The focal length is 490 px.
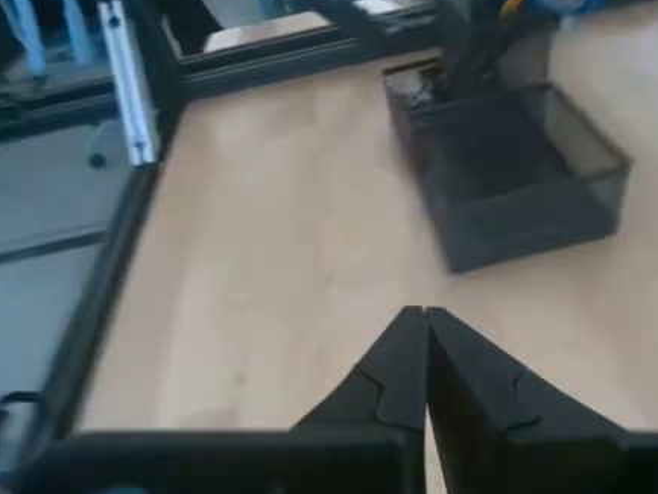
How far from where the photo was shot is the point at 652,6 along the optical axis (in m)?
0.459

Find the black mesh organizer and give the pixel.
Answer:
(508,166)

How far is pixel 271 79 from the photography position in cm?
53.4

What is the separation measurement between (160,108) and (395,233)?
325 millimetres

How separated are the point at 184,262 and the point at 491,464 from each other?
12.81 inches

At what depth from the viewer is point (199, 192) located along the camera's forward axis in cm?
42.1

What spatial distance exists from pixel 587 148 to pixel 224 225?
0.257m

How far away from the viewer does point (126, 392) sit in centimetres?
29.0

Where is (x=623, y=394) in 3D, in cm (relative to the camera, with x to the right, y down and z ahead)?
(13.6, 6.8, 21.2)

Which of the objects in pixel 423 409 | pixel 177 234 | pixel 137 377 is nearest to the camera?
pixel 423 409

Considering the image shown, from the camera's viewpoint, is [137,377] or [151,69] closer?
[137,377]

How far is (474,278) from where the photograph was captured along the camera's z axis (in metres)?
0.282

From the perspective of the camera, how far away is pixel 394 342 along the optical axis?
0.082 meters

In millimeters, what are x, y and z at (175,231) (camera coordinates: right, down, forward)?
(-115, -11, 389)

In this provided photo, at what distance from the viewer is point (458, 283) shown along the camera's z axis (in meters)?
0.284

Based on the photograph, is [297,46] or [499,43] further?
[297,46]

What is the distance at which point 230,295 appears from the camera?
0.325 m

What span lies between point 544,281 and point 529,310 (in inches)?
0.90
